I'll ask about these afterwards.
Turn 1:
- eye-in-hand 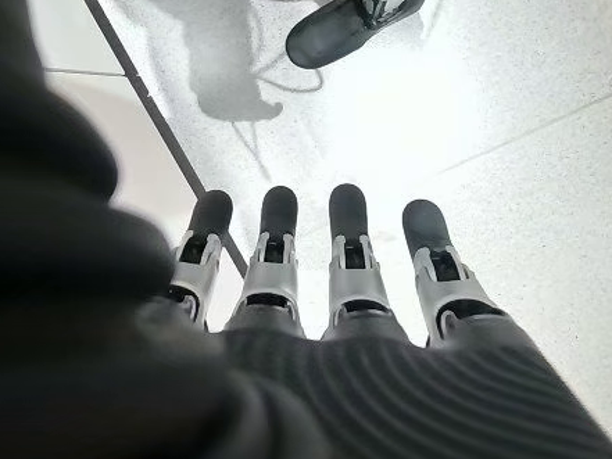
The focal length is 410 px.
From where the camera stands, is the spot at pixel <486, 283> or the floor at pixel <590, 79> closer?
The floor at pixel <590, 79>

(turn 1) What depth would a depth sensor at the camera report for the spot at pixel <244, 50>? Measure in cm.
Approx. 52.0cm

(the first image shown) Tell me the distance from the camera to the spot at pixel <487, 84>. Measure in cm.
Approx. 51.4cm

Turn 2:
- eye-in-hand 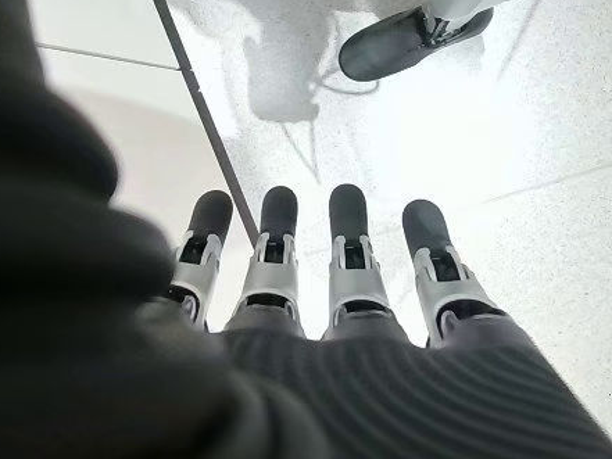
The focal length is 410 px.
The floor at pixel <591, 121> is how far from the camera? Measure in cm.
Approx. 48.9cm

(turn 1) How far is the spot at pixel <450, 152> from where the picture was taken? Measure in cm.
Approx. 54.2cm

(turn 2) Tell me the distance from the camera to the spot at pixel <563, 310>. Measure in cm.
Approx. 54.9cm

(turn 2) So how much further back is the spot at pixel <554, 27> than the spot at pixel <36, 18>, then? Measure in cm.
Approx. 20.4cm

